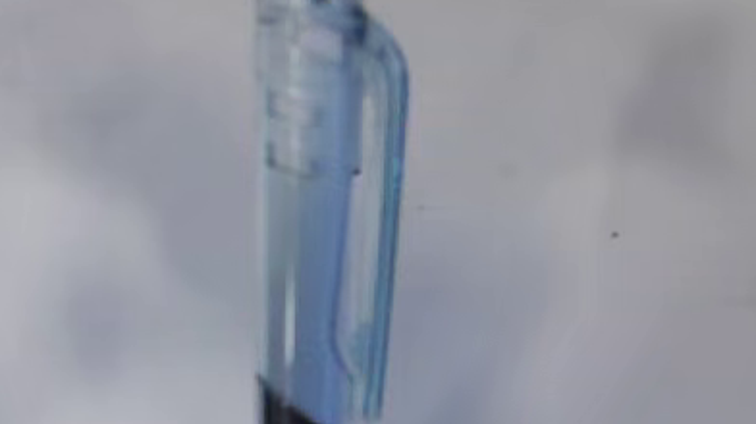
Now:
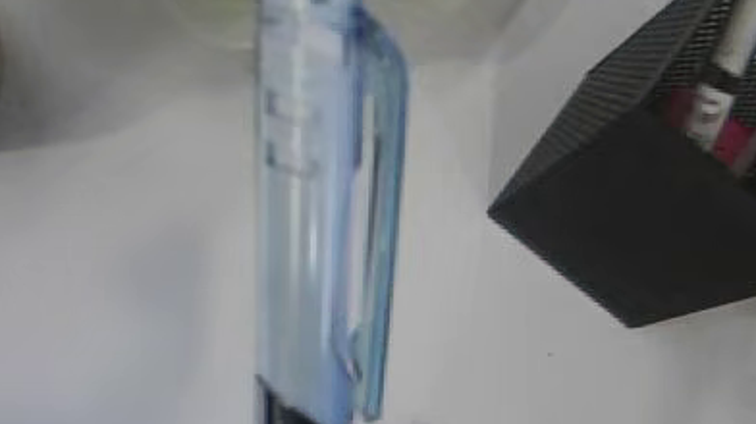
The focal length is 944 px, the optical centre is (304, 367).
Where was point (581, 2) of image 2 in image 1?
out of view
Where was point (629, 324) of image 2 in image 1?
out of view
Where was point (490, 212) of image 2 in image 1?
out of view
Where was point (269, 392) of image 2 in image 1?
moved
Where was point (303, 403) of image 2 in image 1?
moved
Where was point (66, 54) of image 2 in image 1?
out of view
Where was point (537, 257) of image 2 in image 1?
out of view
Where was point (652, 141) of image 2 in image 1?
out of view
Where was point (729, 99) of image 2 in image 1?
out of view
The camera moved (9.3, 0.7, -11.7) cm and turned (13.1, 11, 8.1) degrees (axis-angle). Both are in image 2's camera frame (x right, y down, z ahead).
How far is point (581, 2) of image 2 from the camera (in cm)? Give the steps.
Same point in image 1: out of view, so can't triangulate
Depth ≈ 36.0 cm
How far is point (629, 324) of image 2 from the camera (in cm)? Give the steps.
Same point in image 1: out of view, so can't triangulate
Depth ≈ 35.0 cm
